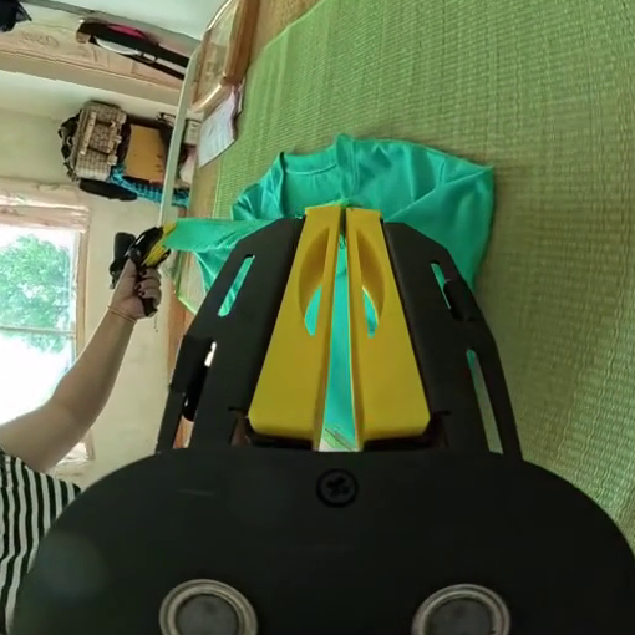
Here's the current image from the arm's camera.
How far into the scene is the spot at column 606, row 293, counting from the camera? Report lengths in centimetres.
19.7
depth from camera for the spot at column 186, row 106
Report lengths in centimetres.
94.8
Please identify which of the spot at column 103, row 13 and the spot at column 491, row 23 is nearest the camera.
spot at column 491, row 23
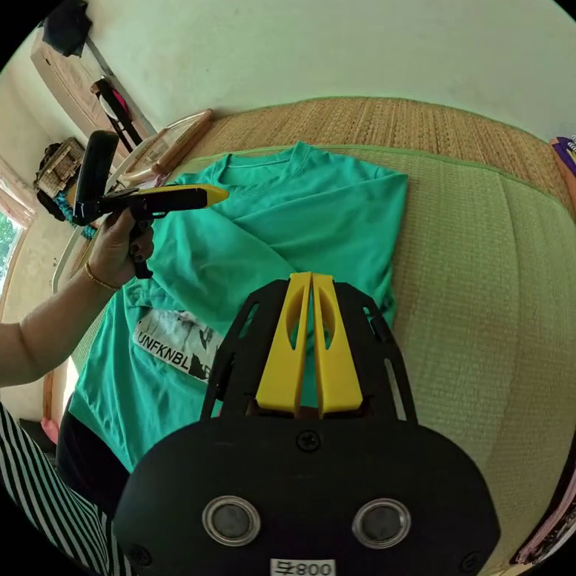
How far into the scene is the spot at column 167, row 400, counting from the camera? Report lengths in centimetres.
24.5
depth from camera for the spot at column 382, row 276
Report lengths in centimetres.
21.7
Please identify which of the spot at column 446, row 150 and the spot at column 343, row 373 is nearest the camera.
spot at column 343, row 373
